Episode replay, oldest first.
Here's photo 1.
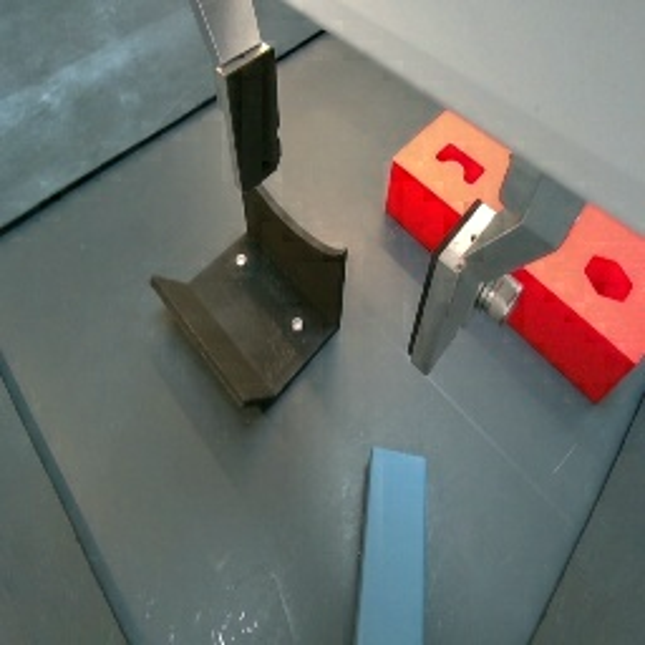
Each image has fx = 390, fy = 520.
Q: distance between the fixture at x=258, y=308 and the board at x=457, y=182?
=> approx 0.198 m
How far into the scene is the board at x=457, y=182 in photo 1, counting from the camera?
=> About 0.355 m from the camera.
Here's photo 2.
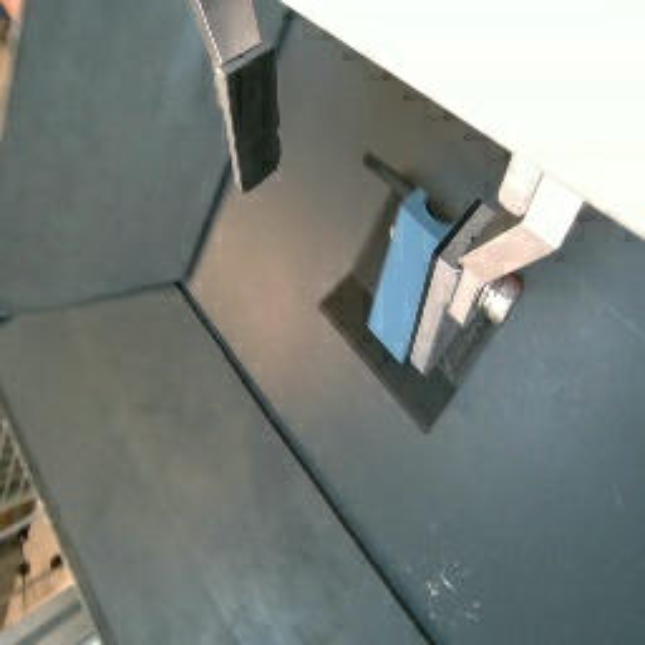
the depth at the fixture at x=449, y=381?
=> I'd estimate 0.317 m.
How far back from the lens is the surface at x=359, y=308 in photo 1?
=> I'd say 0.355 m.
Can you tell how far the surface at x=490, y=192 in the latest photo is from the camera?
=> Approximately 0.302 m.
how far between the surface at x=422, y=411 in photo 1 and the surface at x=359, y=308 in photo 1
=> Looks like 0.088 m.
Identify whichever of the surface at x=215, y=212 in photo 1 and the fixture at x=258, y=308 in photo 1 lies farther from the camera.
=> The surface at x=215, y=212 in photo 1 is the more distant one.
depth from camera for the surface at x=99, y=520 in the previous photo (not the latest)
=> Roughly 0.273 m.
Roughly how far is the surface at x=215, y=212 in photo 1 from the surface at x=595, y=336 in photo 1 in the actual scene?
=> Close to 0.345 m.
